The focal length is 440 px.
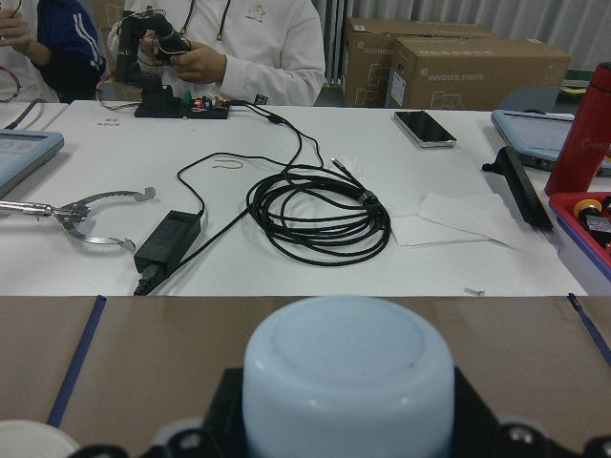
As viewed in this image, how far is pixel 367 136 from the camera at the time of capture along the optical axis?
929mm

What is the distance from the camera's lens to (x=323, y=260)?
2.016ft

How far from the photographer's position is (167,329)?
1.352ft

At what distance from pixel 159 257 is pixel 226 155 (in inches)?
13.17

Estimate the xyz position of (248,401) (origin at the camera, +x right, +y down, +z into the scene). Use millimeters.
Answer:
(-16, 46, 117)

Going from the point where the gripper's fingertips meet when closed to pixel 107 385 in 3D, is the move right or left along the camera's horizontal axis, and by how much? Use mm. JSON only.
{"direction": "left", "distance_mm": 177}

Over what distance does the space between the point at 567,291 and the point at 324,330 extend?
22.74 inches

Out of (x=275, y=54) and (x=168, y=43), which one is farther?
(x=275, y=54)

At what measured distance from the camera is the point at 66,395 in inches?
14.01

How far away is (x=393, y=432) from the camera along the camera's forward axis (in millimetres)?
102

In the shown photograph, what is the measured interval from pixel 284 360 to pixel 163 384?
11.65 inches

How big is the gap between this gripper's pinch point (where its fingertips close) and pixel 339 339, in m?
0.048

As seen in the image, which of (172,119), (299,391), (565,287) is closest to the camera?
(299,391)

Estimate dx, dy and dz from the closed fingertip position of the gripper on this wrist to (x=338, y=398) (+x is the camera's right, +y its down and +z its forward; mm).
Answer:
(-5, -19, -59)

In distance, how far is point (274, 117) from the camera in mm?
972

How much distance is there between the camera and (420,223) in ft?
2.266

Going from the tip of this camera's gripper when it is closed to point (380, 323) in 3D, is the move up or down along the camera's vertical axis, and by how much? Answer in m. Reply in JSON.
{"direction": "up", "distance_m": 0.030}

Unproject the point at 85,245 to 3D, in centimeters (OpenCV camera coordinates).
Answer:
(-30.8, 2.3, 61.5)

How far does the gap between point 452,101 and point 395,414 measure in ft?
8.747

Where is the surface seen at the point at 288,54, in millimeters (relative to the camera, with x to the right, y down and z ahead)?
(-52, -481, 1226)

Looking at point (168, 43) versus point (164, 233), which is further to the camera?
point (168, 43)

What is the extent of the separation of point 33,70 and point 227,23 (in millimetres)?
552

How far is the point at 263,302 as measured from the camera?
44.3 cm

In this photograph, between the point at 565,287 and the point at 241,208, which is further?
the point at 241,208

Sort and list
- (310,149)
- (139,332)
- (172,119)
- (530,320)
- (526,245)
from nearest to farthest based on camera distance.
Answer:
(139,332) → (530,320) → (526,245) → (310,149) → (172,119)

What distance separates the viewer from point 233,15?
1.182 meters

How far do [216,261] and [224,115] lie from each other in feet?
1.545
